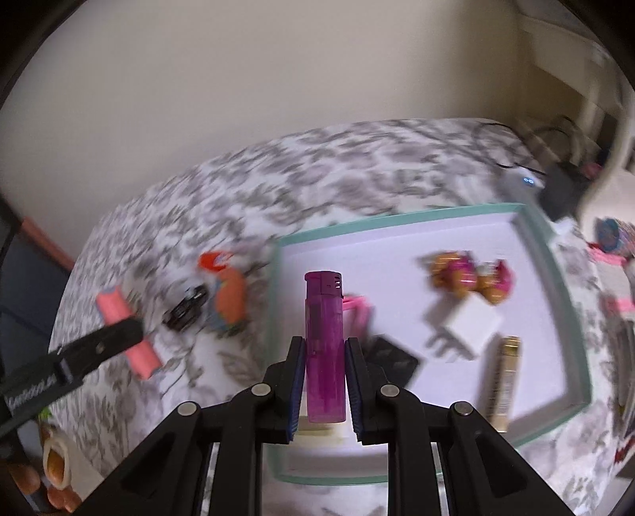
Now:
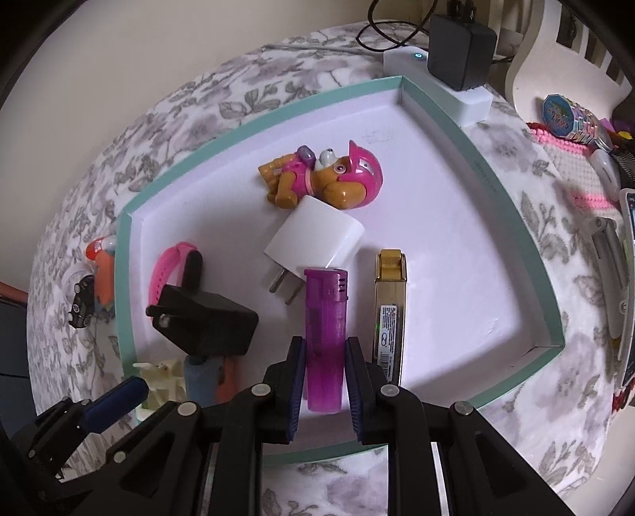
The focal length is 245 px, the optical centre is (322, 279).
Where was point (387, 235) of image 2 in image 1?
[504, 325]
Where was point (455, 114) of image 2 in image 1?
[549, 240]
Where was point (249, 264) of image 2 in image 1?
[412, 328]
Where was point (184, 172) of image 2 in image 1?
[349, 232]
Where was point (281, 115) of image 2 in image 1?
[440, 214]
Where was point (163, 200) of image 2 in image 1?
[320, 246]
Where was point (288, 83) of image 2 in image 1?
[432, 176]
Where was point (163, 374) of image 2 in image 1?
hidden
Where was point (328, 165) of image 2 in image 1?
[489, 274]
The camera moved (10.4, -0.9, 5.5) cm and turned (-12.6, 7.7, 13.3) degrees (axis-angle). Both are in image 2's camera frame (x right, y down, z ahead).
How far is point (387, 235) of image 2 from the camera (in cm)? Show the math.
Match in image 1: (504, 325)
Lens distortion: too large to triangulate
Depth by eye ≈ 14.6 cm
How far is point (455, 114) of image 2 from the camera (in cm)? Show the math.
Match in image 1: (549, 240)
Lens distortion: too large to triangulate
Depth by eye ≈ 14.8 cm
